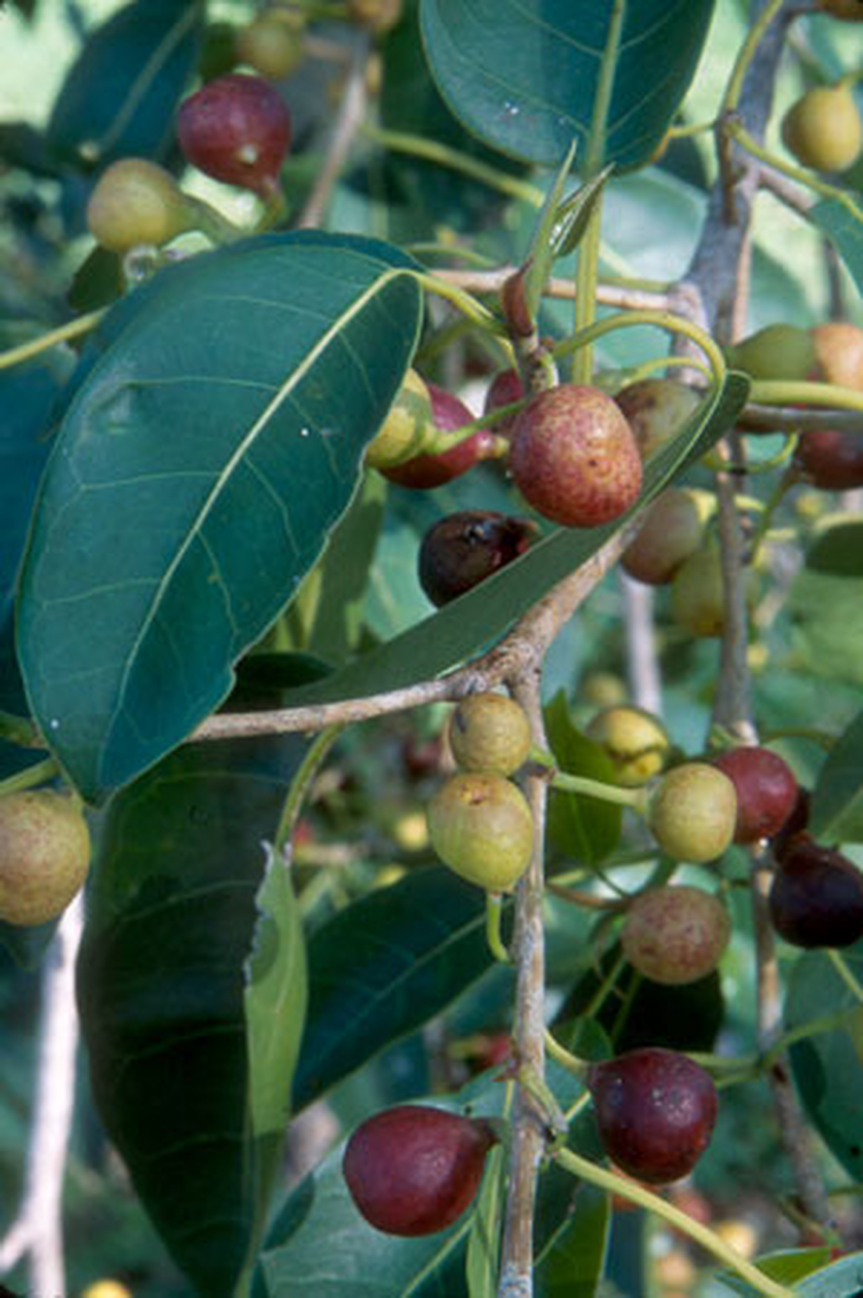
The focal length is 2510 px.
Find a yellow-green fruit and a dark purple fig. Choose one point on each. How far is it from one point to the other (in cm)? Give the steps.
Yellow-green fruit: pixel (481, 830), depth ≈ 25.7 cm
Dark purple fig: pixel (415, 1167), depth ≈ 26.9 cm
Offset in the image plane ≈ 3.8 cm
Depth offset = 26.9 − 25.7 = 1.2 cm
Distance = √(offset in the image plane² + depth offset²) = √(3.8² + 1.2²) = 4.0 cm
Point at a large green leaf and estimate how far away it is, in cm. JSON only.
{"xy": [199, 487], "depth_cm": 26.2}
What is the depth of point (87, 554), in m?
0.258
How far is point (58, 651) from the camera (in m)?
0.254
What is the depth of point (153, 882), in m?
0.322
